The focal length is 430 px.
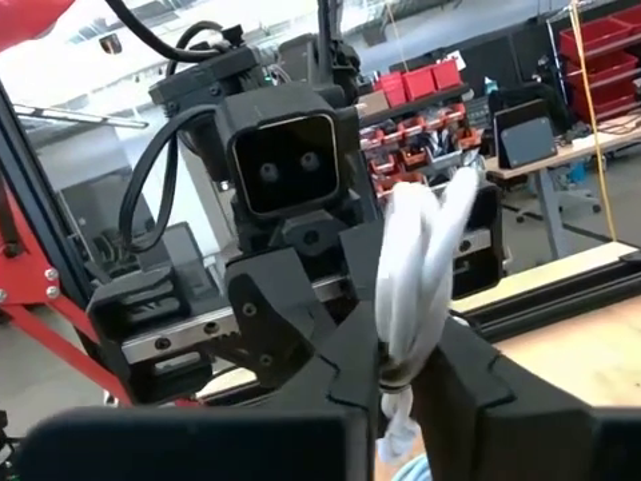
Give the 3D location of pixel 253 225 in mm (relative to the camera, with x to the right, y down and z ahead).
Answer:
(-30, -7, 194)

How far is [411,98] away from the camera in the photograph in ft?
6.689

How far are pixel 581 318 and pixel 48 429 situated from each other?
59.6cm

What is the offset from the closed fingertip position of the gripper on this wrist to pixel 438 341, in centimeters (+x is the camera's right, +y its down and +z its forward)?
(0.4, -0.1, -3.1)

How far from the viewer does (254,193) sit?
7.37 inches

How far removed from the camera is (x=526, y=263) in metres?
2.672

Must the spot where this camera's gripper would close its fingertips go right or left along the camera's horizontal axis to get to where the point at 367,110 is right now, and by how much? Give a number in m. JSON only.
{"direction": "right", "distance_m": 0.213}

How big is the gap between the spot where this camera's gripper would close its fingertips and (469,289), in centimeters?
12.1

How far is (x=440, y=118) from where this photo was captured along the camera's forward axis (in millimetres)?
2036

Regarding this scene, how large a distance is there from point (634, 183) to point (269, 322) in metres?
4.337

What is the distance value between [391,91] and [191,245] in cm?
209.0

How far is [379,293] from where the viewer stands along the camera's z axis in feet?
0.264

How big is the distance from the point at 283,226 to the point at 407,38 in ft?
16.136

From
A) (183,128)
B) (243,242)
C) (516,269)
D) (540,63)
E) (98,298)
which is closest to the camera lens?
(98,298)

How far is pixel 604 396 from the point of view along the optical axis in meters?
0.382

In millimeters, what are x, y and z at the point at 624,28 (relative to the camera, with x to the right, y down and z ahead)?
(3002, -2094, 4050)

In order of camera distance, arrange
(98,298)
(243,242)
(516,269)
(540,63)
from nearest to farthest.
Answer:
1. (98,298)
2. (243,242)
3. (516,269)
4. (540,63)

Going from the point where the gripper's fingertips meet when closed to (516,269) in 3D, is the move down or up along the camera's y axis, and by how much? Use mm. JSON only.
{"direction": "down", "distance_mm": 162}

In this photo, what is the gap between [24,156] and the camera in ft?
1.642

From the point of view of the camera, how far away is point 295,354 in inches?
6.78

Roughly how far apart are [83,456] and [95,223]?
5.327 m

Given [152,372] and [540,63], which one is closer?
[152,372]

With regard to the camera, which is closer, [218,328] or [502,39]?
[218,328]

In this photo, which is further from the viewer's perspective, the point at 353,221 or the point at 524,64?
the point at 524,64

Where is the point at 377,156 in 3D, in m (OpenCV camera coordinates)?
(0.284, -0.412, 2.124)

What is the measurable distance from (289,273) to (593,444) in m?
0.136

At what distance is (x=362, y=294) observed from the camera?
0.161 m
